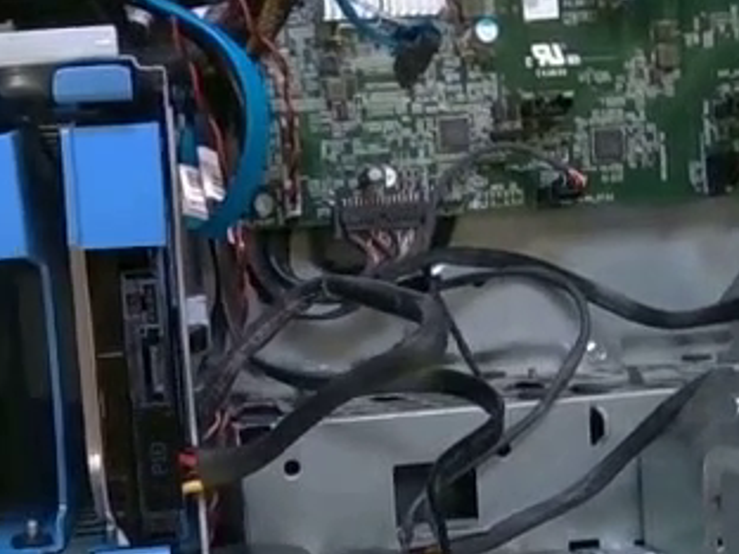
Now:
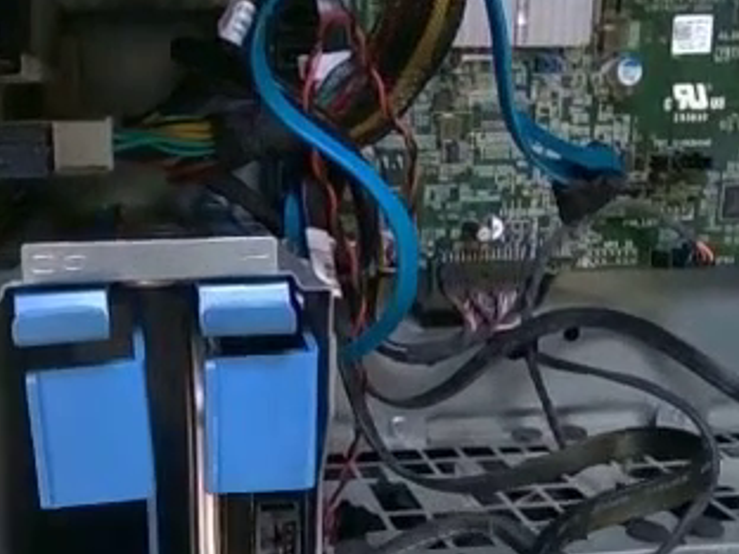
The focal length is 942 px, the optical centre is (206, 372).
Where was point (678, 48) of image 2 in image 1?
[530, 15]
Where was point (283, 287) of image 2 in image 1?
[124, 68]
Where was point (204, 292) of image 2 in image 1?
[59, 73]
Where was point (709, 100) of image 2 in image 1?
[565, 57]
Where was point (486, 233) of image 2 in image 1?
[381, 181]
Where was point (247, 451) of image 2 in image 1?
[103, 207]
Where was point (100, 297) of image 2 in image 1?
out of view
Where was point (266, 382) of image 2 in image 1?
[116, 147]
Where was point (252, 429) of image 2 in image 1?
[106, 189]
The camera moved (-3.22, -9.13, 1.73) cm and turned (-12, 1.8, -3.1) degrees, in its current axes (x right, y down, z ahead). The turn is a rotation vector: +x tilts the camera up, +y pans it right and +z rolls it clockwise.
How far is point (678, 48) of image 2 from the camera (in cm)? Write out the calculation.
In image 1: (530, 15)
Lens distortion: small
With the camera's turn undone = (530, 15) rotated by (12, -1.8, 3.1) degrees = (557, -208)
Parallax in y = -208 - 48 = -256 px
Pixels from centre = -208 - 372 = -580 px
Depth = (focal length * move down - pixels from centre * move ahead) / parallax = (942 * (-9.13) - (-580) * 1.73) / (-256) = (-8600.46 - (-1003.4)) / (-256) = -7597.06 / (-256) = 29.7 cm
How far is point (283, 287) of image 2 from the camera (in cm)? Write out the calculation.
In image 1: (124, 68)
Lens distortion: small
With the camera's turn undone = (124, 68) rotated by (12, -1.8, 3.1) degrees = (108, -176)
Parallax in y = -176 - 287 = -463 px
Pixels from centre = -176 - 372 = -548 px
Depth = (focal length * move down - pixels from centre * move ahead) / parallax = (942 * (-9.13) - (-548) * 1.73) / (-463) = (-8600.46 - (-948.04)) / (-463) = -7652.42 / (-463) = 16.5 cm
